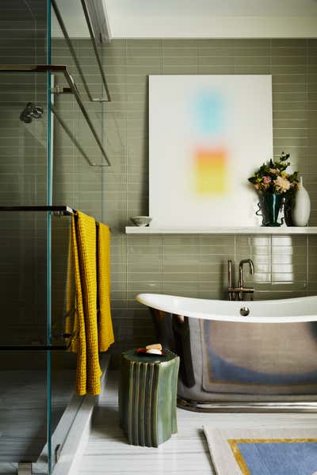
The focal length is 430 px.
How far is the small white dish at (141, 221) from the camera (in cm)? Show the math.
Opposite edges: (130, 219), (152, 219)
Physical size ≈ 16.3 cm
Apparent size = 152 − 130 = 22 px
Depth = focal length × physical size ÷ apparent size = 430 × 16.3 ÷ 22 = 318.6 cm
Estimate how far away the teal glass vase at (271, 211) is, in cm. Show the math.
Opposite edges: (269, 192), (269, 226)
Physical size ≈ 26.7 cm
Apparent size = 226 − 192 = 34 px
Depth = focal length × physical size ÷ apparent size = 430 × 26.7 ÷ 34 = 337.7 cm
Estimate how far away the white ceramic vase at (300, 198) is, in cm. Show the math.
Opposite edges: (301, 176), (295, 226)
Physical size ≈ 39.4 cm
Apparent size = √((301 − 295)² + (226 − 176)²) = 50 px
Depth = focal length × physical size ÷ apparent size = 430 × 39.4 ÷ 50 = 338.8 cm
